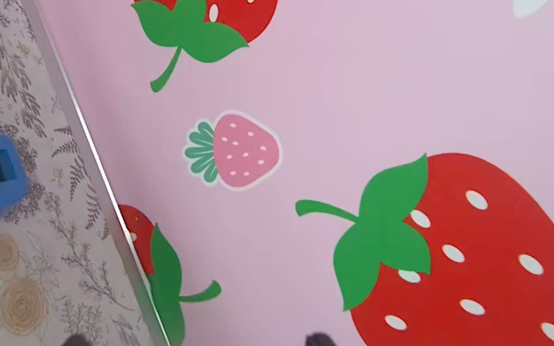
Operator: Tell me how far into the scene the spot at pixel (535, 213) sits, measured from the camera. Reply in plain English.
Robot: The spot at pixel (535, 213) appears at a camera distance of 35.7 centimeters.
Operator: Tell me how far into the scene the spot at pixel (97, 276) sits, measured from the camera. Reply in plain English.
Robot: The spot at pixel (97, 276) appears at a camera distance of 41.5 centimeters.
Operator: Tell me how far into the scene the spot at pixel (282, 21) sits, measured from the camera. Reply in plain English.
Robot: The spot at pixel (282, 21) appears at a camera distance of 39.4 centimeters.
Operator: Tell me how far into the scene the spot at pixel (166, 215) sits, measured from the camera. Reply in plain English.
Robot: The spot at pixel (166, 215) appears at a camera distance of 46.9 centimeters.
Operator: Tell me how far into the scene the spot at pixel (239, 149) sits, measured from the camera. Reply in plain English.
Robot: The spot at pixel (239, 149) appears at a camera distance of 42.9 centimeters.
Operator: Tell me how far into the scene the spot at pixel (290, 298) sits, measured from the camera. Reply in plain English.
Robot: The spot at pixel (290, 298) appears at a camera distance of 43.5 centimeters.
